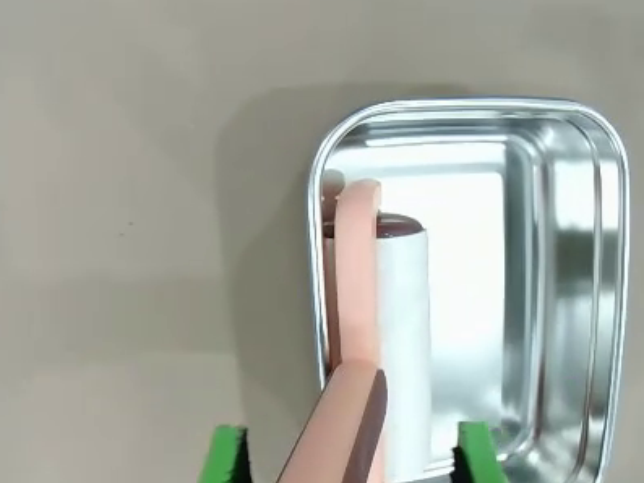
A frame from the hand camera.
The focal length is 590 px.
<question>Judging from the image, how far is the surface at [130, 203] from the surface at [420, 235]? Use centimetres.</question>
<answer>11 cm.</answer>
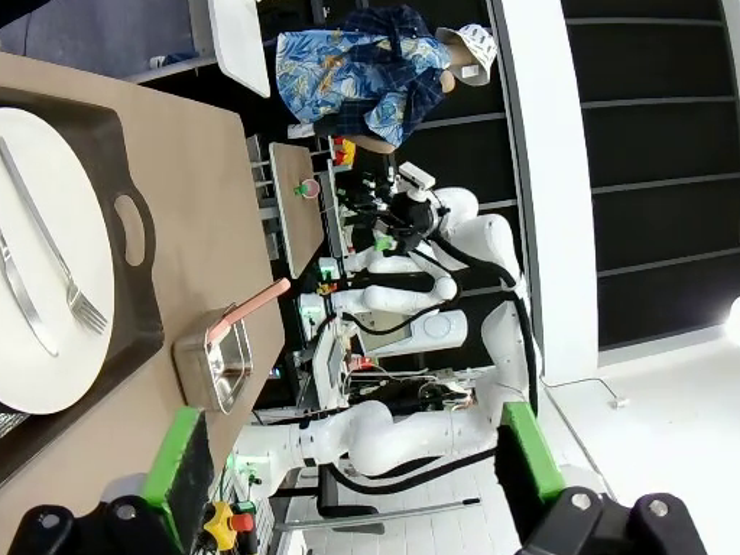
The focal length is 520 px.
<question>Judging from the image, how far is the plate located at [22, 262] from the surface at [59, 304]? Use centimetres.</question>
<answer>6 cm.</answer>
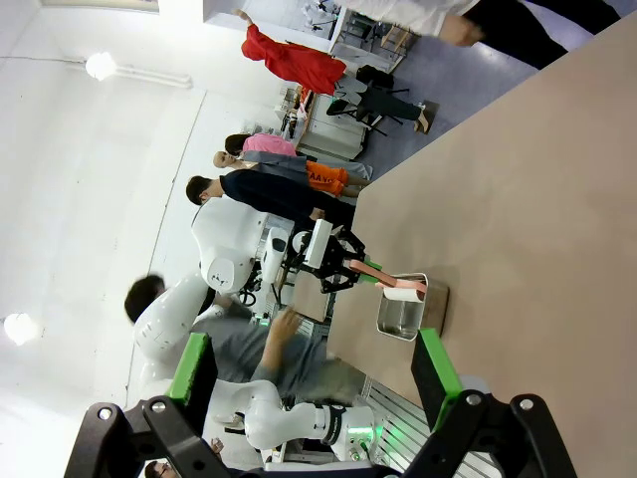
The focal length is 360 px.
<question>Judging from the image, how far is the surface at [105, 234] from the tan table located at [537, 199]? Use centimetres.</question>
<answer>545 cm.</answer>
